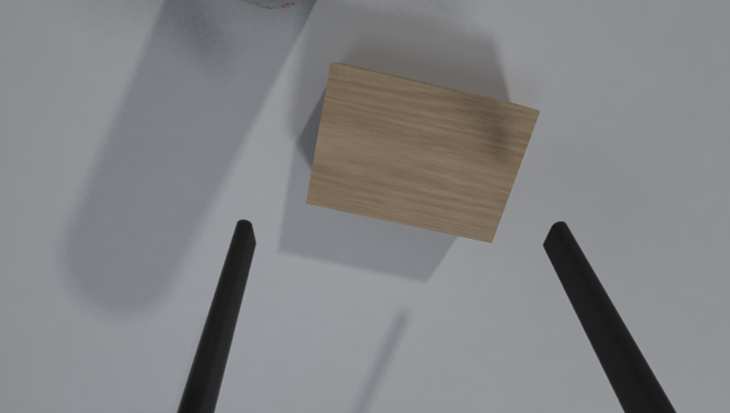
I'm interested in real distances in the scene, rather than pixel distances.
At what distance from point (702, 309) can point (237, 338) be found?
0.824 ft

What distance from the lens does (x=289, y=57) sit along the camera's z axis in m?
0.17

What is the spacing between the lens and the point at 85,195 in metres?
0.20

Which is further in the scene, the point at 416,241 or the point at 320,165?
the point at 416,241

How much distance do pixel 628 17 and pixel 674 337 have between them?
0.555 feet

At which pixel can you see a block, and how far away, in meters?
(417, 152), 0.150 meters

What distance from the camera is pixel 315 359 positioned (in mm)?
226

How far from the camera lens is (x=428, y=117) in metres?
0.14

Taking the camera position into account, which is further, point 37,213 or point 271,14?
point 37,213

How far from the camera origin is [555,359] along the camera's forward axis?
0.22 meters

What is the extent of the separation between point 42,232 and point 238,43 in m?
0.14

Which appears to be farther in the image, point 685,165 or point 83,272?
point 83,272

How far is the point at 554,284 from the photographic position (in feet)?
0.68

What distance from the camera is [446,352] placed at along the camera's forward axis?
22.2cm

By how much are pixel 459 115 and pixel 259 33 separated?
0.09m

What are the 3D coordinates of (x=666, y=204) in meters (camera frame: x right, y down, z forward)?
(0.145, -0.001, 0.189)

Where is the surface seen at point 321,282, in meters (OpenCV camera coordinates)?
(-0.023, 0.040, 0.209)

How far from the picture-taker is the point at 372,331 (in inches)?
8.62
